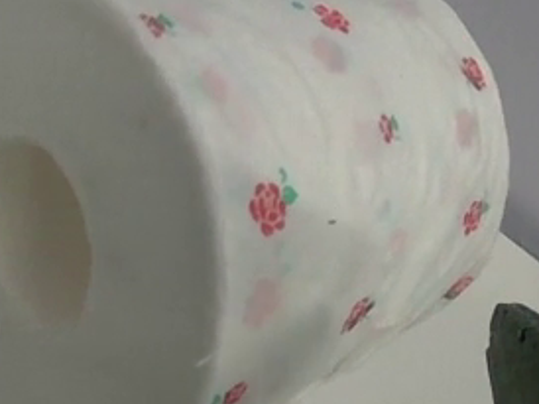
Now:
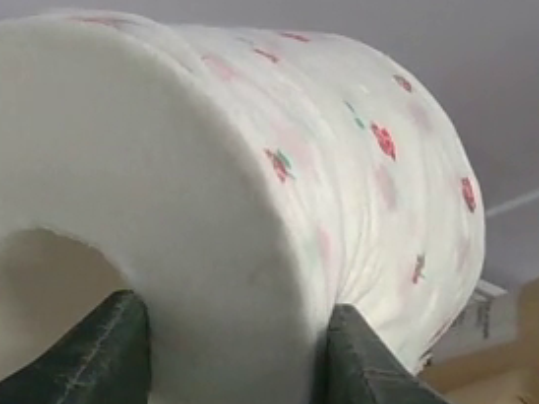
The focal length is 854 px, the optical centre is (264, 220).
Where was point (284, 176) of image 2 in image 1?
moved
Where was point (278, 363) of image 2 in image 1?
moved
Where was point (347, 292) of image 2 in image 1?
moved
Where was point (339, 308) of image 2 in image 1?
moved
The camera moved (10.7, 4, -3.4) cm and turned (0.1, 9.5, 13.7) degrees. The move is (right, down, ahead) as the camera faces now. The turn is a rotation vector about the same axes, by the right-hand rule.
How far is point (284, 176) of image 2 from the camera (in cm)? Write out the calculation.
Match in image 1: it moved, so can't triangulate
Estimated depth ≈ 13.0 cm
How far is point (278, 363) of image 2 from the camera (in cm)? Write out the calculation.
Match in image 1: it moved, so can't triangulate
Estimated depth ≈ 13.0 cm
